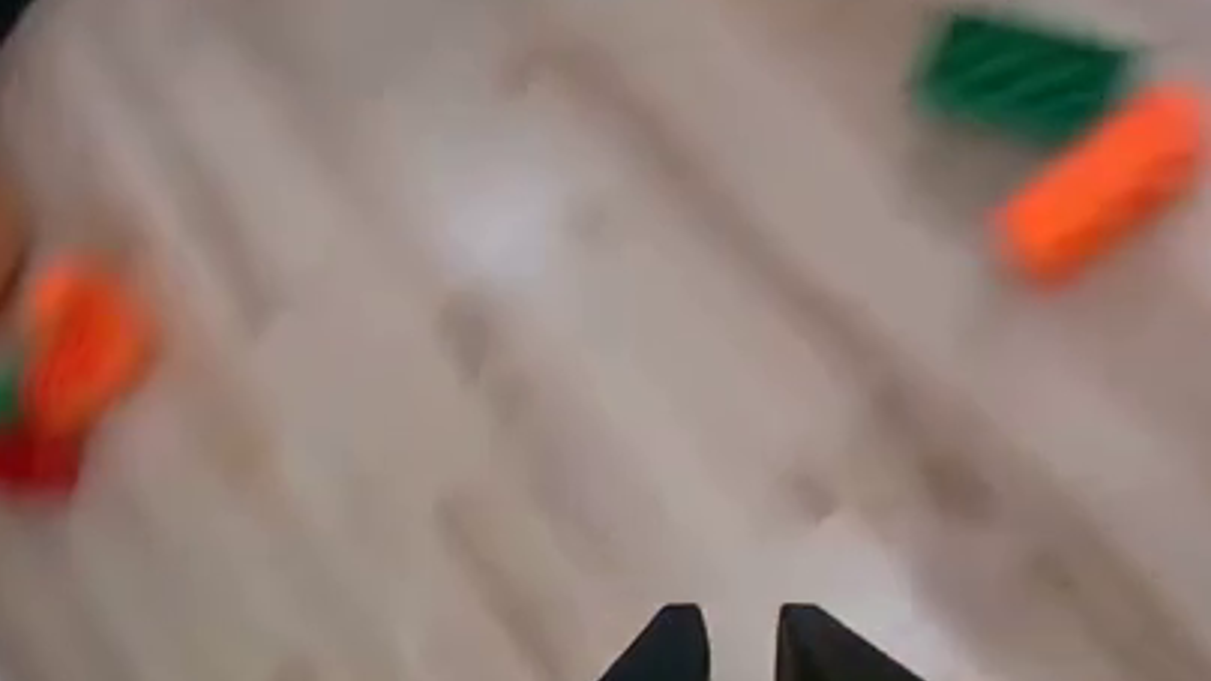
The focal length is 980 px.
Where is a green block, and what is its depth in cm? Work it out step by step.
Pixel: (1026, 79)
Edges: (925, 51), (1109, 104)
Apparent size = √((1109 − 925)² + (104 − 51)²) = 191 px
True size ≈ 6.2 cm
Distance = focal length × true size ÷ apparent size = 980 × 6.2 ÷ 191 = 31.8 cm
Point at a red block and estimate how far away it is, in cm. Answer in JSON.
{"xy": [16, 460], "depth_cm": 48.3}
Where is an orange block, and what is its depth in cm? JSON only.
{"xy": [1122, 175], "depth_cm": 28.5}
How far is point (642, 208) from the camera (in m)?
0.383
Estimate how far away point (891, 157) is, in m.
0.345
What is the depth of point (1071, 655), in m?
0.307
